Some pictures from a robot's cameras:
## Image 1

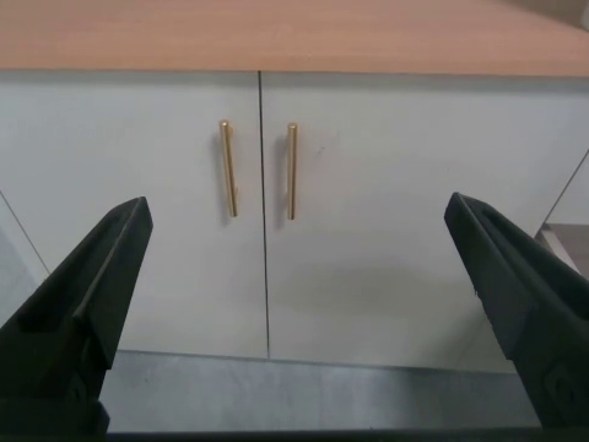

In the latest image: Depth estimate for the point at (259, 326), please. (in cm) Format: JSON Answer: {"estimate_cm": 80.3}
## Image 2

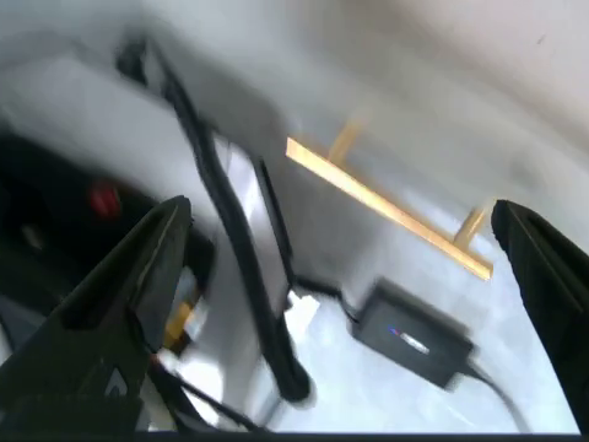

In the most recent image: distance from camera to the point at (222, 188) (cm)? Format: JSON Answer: {"estimate_cm": 43.3}
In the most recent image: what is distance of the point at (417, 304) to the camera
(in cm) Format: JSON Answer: {"estimate_cm": 72.5}
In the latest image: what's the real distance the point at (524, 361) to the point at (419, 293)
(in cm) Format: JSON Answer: {"estimate_cm": 24.2}
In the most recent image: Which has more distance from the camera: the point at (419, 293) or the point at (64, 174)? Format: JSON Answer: {"estimate": "point at (419, 293)"}
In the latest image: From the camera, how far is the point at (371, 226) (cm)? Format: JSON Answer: {"estimate_cm": 69.4}
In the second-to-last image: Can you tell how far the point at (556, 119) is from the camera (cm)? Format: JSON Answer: {"estimate_cm": 47.7}
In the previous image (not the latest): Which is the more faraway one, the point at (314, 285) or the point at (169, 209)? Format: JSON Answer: {"estimate": "point at (314, 285)"}
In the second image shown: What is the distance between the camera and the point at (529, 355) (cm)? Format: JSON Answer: {"estimate_cm": 71.8}
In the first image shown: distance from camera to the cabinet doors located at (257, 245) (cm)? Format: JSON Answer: {"estimate_cm": 63.5}
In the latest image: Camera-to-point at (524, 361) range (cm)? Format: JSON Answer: {"estimate_cm": 72.3}
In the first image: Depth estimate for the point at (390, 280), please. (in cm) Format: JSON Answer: {"estimate_cm": 69.1}
